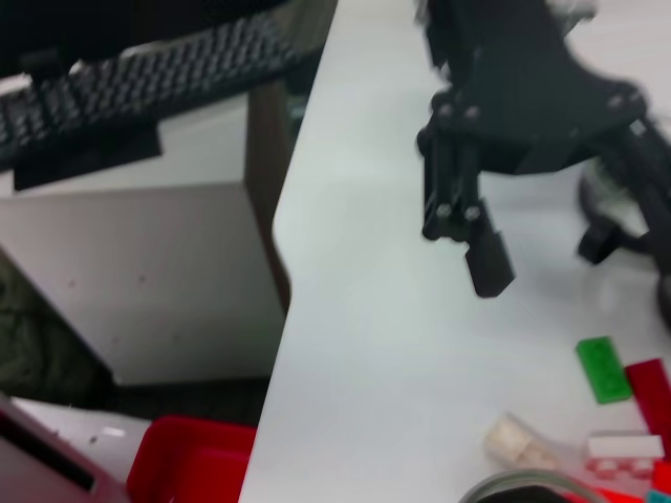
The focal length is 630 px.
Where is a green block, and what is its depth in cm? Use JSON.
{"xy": [600, 361], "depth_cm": 31.5}
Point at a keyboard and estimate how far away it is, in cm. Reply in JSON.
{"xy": [145, 86], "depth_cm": 75.8}
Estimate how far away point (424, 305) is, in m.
0.351
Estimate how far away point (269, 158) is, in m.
0.846
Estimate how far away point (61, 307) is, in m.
0.901
